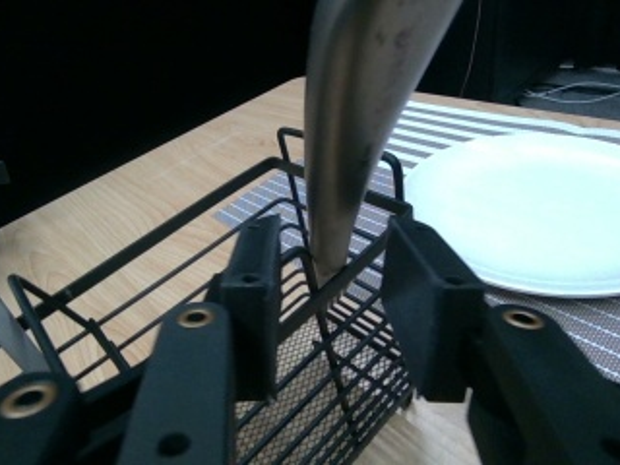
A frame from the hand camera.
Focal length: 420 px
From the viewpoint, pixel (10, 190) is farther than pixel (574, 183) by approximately twenty-two centimetres.
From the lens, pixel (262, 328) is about eight centimetres away.
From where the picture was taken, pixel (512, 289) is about twenty-six centimetres away.
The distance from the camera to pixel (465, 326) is eight centimetres.
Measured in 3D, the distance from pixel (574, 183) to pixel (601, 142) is five centimetres.
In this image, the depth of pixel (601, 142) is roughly thirty-six centimetres.
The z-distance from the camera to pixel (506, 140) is thirty-nine centimetres.
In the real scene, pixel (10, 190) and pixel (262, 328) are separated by sixty-four centimetres, point to point.
